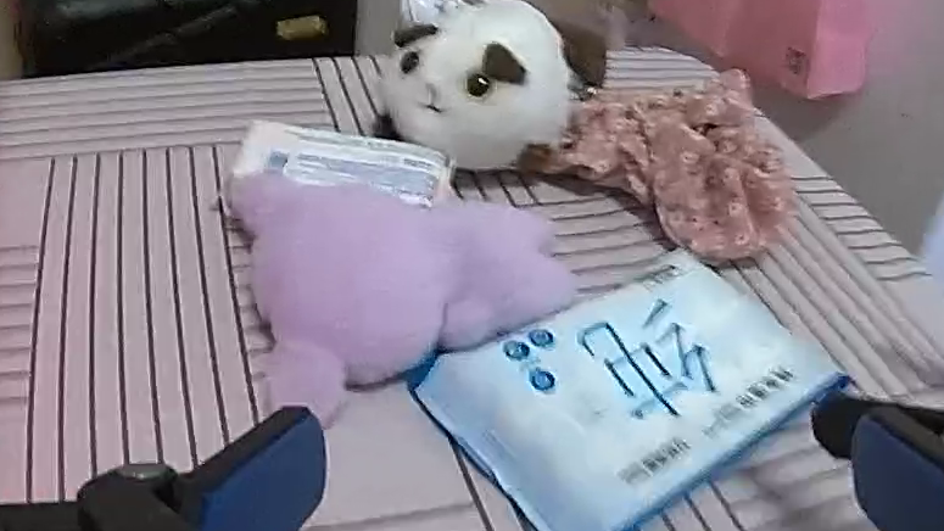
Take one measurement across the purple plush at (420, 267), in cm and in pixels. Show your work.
Actual span: about 10.1 cm
Endpoints: (254, 302), (553, 240)
Apparent span = sqrt((553 - 254)^2 + (302 - 240)^2) = 305 px
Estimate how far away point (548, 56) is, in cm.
35.8
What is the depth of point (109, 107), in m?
0.373
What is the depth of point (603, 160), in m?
0.371
